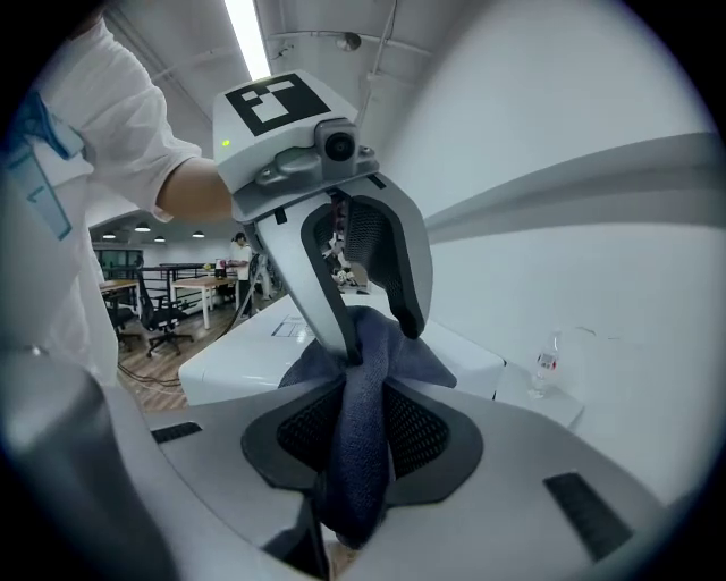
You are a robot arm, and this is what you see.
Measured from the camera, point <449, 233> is one hundred seven centimetres away.
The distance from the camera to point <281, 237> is nine centimetres.
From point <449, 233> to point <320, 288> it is one hundred twenty-two centimetres.
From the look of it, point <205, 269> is two hundred ninety-six centimetres from the camera.
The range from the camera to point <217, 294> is three hundred twenty-four centimetres.
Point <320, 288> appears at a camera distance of nine centimetres.
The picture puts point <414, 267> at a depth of ten centimetres.
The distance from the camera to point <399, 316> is ten centimetres.
